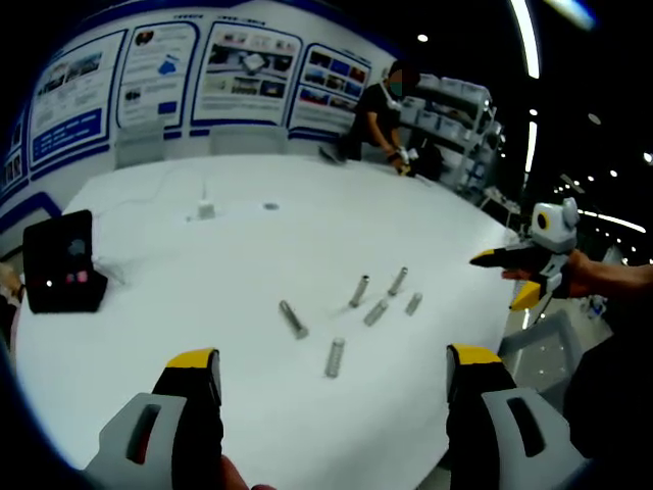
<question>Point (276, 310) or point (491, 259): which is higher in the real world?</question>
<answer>Point (491, 259)</answer>
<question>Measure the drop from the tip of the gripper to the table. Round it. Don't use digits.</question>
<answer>Thirteen centimetres</answer>
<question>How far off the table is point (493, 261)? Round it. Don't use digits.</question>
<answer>Fourteen centimetres</answer>
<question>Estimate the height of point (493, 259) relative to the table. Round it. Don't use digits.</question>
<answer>Fourteen centimetres</answer>
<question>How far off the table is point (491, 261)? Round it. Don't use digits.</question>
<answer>Thirteen centimetres</answer>
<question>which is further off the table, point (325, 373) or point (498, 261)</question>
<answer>Point (498, 261)</answer>
